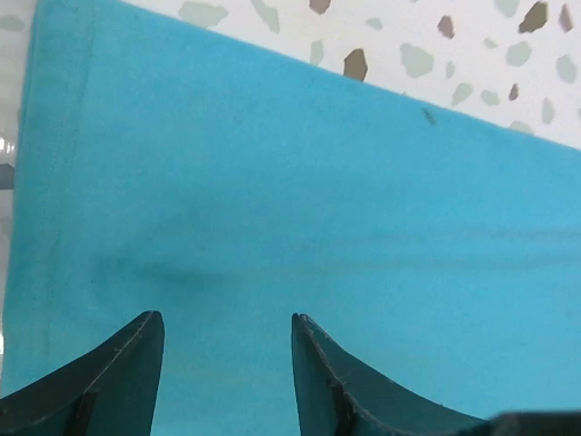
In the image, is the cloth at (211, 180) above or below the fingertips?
above

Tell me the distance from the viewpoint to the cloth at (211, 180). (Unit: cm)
around 20.6 centimeters

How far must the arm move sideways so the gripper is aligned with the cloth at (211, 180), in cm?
0.9 centimeters to the left

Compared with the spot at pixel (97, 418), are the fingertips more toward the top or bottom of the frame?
top

